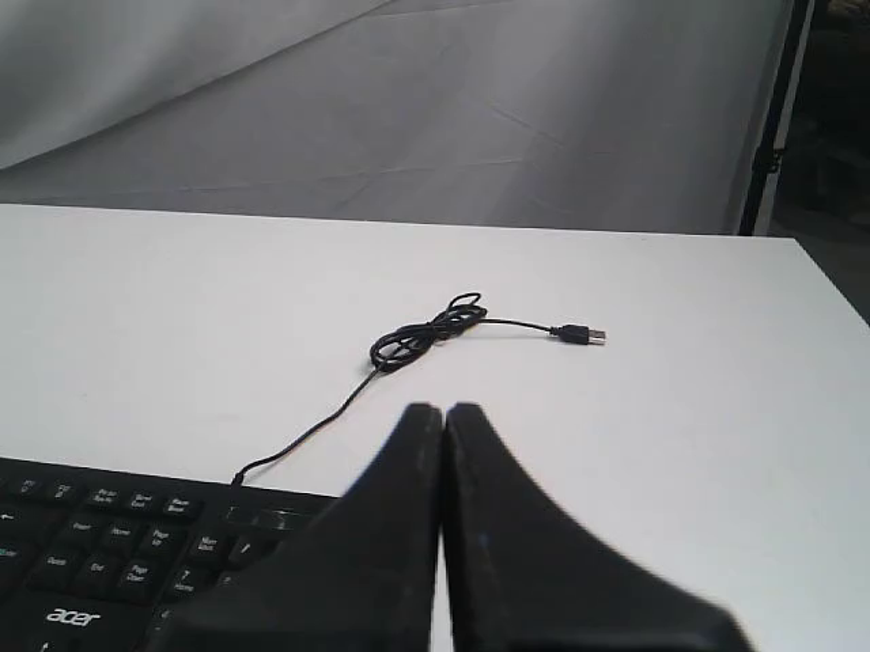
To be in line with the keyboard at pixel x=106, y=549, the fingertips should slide 0.15m left.
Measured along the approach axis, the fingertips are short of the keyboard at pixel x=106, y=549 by 0.15m.
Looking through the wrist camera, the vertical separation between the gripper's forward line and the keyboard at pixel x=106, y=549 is 0.14m down.
